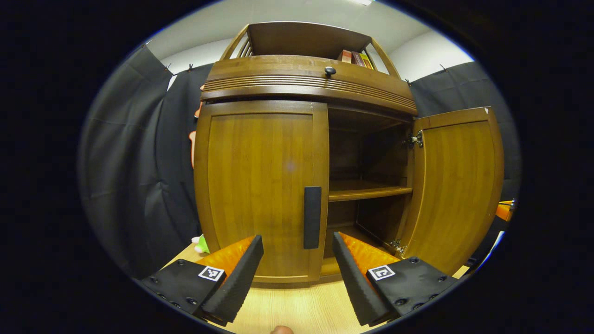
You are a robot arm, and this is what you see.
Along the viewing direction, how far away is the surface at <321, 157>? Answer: 0.286 m
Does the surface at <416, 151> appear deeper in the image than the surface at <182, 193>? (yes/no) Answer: no
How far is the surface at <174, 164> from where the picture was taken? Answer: 0.699 m
